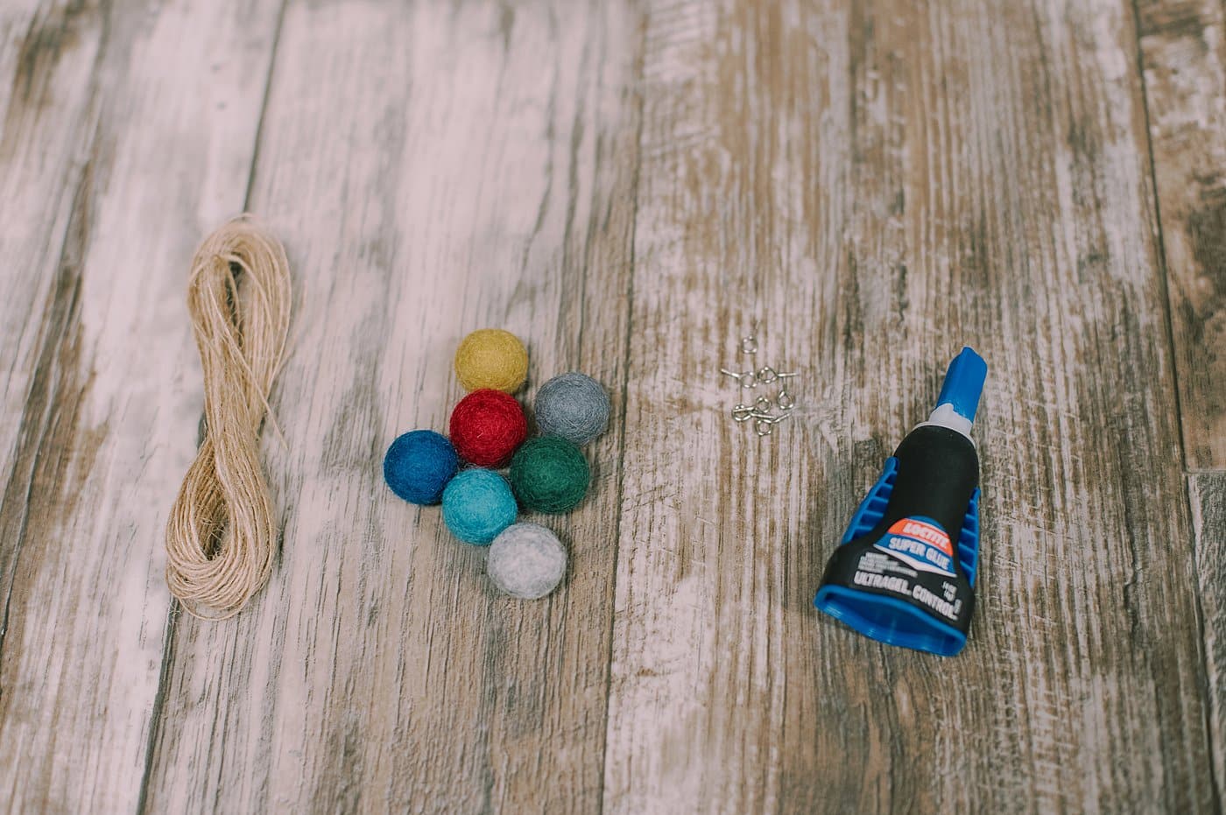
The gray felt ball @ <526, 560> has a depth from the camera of 15.0 inches.
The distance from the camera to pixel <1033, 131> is 18.6 inches.
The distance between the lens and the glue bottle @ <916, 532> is 14.6 inches.
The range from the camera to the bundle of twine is 16.5 inches.
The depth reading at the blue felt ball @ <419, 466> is 15.5 inches.
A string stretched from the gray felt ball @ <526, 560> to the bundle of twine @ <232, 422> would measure 4.6 inches.
